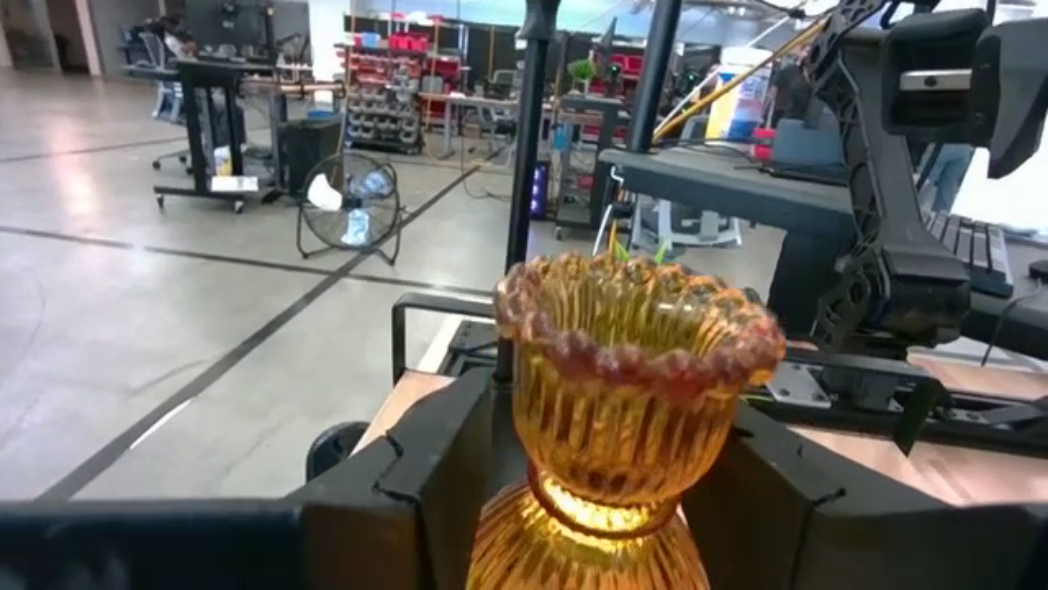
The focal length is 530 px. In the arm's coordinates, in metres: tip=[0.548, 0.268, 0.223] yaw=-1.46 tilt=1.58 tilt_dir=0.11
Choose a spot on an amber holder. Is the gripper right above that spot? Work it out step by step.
Amber holder: pixel (631, 394)
Where the gripper would land: (577, 392)
Offset right in the image ≈ 0.003 m
Offset up in the image ≈ -0.035 m
Image right, in the arm's axes = (cos(yaw), sin(yaw)) = (cos(-1.46), sin(-1.46)) = (0.111, -0.994)
Image up, in the arm's axes = (-sin(yaw), cos(yaw)) = (0.994, 0.111)
Move = offset right × image right + offset up × image up = 0.003 × (0.111, -0.994) + (-0.035) × (0.994, 0.111) = (-0.034, -0.007) m
Goal = tip + move = (0.548, 0.268) + (-0.034, -0.007) = (0.514, 0.261) m
Length of the move = √((-0.034)² + (-0.007)²) = 0.035 m
Lined up (within 0.02 m)? 0.035 ≥ 0.02, so no
